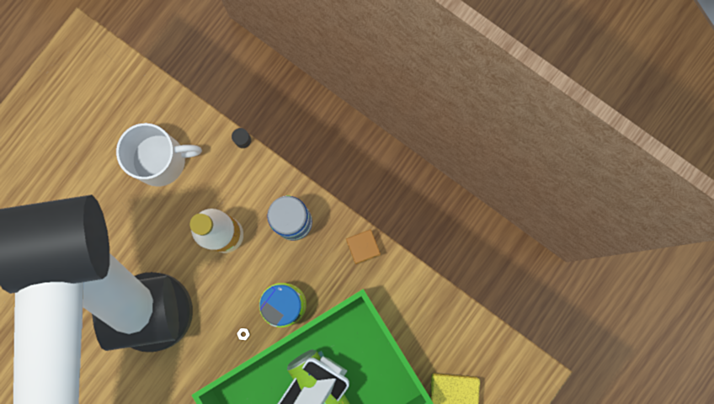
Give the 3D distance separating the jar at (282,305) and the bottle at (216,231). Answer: About 0.16 metres.
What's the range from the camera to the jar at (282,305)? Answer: About 1.39 metres.
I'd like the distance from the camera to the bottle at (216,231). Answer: About 1.32 metres.
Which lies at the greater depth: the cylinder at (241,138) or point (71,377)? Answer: The cylinder at (241,138).
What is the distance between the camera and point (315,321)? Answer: About 1.37 metres.
